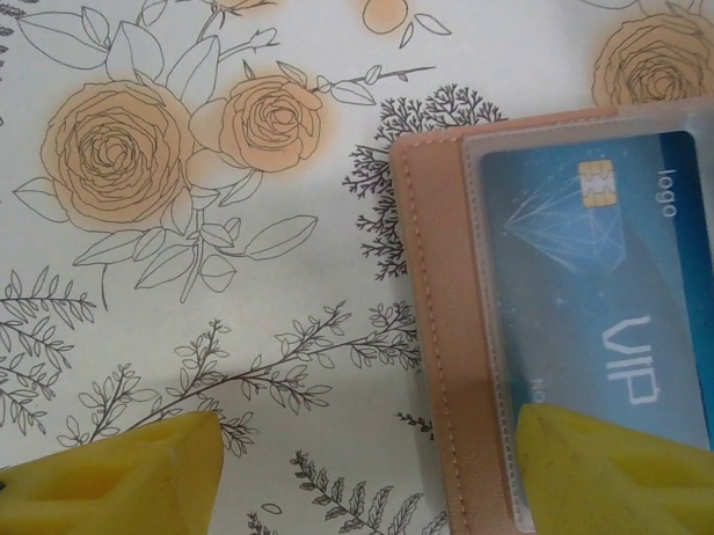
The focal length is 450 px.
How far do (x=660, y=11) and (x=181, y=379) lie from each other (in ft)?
0.53

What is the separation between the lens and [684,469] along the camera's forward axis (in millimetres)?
66

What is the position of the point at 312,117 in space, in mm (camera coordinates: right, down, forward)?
(-12, -40, 119)

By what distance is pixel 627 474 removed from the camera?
0.07 m

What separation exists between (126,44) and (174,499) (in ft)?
0.37

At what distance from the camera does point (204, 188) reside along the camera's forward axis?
0.12m

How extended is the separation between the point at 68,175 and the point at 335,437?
3.87 inches

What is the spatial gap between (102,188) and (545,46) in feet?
0.41

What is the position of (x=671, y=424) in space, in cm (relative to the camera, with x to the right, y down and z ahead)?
(7.6, 3.8, 10.7)

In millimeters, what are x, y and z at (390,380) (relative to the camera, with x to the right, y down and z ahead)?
(9, 29, 117)

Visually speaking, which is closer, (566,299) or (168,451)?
(168,451)

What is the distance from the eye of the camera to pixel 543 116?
116 mm

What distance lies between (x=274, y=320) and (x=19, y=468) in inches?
2.35

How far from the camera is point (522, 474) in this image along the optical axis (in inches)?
3.58

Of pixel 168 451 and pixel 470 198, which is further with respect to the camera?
pixel 470 198

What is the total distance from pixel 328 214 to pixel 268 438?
0.197 feet

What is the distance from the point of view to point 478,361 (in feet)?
0.35

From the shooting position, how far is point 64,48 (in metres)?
0.12

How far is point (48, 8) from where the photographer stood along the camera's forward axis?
0.394 feet

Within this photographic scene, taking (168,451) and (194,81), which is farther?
(194,81)

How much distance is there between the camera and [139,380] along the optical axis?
0.385 feet
